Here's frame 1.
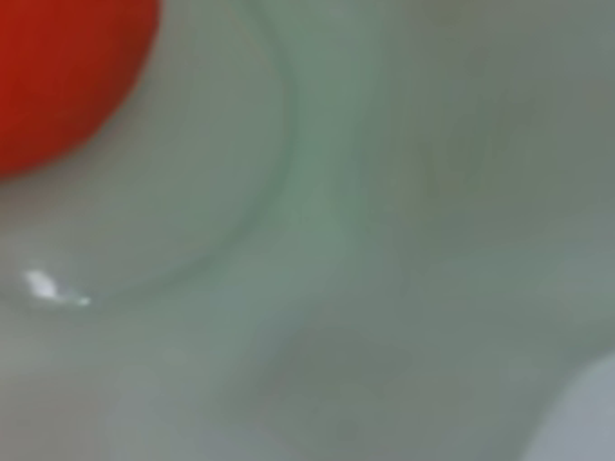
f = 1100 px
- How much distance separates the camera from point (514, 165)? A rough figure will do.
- 0.23 m
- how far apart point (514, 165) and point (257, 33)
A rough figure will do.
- 0.06 m
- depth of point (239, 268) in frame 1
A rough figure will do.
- 0.21 m
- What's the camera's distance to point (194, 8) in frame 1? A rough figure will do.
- 0.22 m
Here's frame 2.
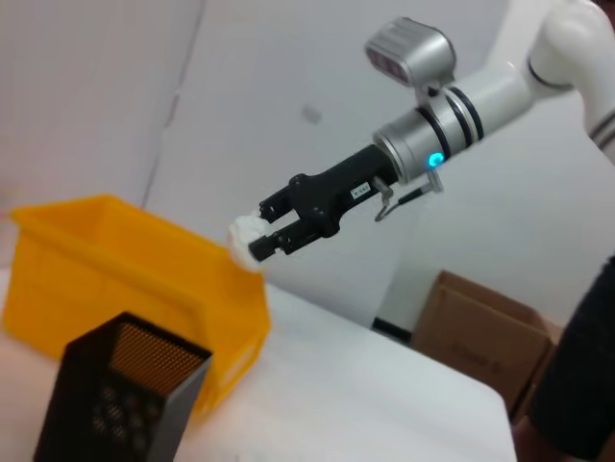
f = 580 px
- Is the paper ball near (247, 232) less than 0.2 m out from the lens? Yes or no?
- no
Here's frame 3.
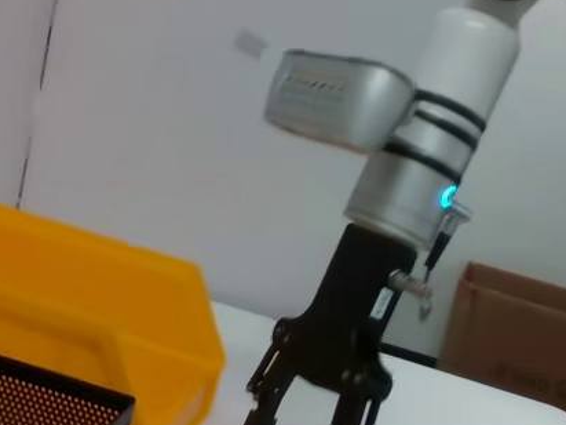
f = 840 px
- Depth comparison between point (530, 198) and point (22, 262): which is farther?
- point (530, 198)
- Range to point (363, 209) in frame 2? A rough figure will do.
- 0.89 m
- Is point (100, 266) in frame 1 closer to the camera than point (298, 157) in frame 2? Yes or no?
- yes
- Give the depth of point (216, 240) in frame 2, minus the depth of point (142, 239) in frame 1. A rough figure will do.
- 0.73 m
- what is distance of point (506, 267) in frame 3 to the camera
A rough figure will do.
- 2.99 m
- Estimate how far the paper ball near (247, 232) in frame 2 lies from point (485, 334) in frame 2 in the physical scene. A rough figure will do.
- 2.32 m
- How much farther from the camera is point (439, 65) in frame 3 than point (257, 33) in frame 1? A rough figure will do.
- 0.29 m
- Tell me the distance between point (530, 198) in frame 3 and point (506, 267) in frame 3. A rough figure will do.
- 0.26 m
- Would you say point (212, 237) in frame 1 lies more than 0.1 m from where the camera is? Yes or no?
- yes
